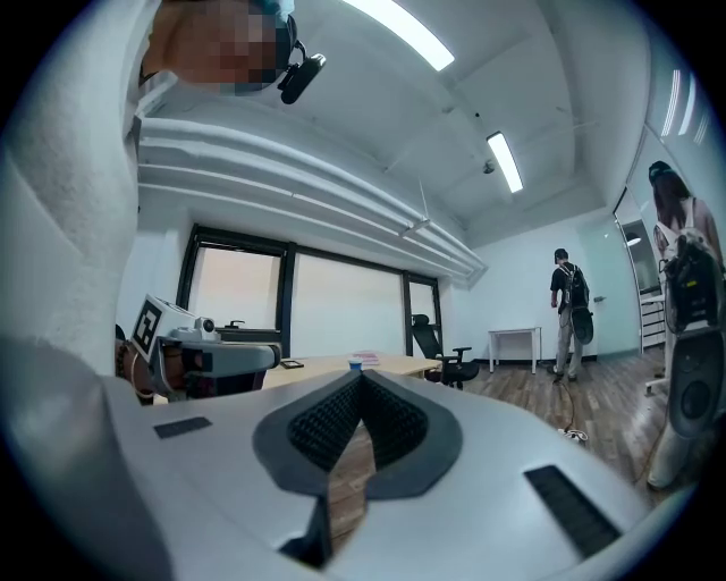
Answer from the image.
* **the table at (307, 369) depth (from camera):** 0.92 m
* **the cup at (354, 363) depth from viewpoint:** 0.81 m
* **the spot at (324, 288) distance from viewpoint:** 1.85 m
